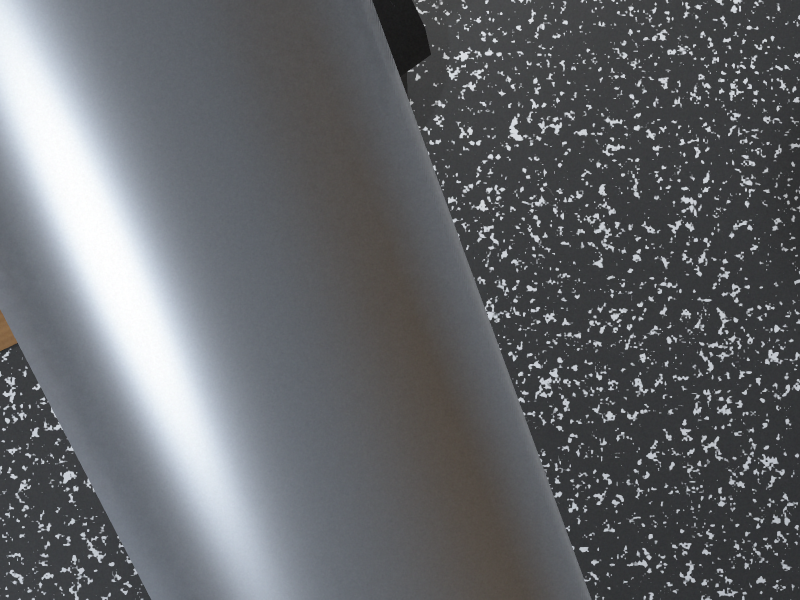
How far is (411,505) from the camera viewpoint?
192mm

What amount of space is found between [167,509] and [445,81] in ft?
1.459

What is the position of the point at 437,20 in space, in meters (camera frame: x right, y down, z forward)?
(0.020, -0.151, 0.604)

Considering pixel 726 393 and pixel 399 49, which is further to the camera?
pixel 726 393

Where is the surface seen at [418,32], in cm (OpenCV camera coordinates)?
(0.7, -10.8, 45.1)

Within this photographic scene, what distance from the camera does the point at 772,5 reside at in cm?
60.6

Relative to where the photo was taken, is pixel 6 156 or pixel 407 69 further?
pixel 407 69

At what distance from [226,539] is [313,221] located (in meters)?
0.056

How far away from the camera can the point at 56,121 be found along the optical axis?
16.4cm

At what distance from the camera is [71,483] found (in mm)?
590

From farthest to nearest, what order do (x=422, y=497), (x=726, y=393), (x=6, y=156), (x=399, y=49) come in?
1. (x=726, y=393)
2. (x=399, y=49)
3. (x=422, y=497)
4. (x=6, y=156)

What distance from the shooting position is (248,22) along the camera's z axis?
0.551 feet

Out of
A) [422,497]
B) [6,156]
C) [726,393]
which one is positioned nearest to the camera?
[6,156]

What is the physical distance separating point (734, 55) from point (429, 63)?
16.5 centimetres

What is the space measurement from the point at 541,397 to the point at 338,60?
1.420 ft

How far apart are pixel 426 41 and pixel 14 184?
1.025ft

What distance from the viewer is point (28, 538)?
58.9 centimetres

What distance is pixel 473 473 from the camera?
0.199 meters

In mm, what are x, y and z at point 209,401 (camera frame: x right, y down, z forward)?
(-30, 16, 178)

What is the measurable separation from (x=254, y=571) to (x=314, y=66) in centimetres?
8.5

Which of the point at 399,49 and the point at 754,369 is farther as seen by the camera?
the point at 754,369

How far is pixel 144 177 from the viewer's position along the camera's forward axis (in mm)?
167

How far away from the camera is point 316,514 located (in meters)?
0.187
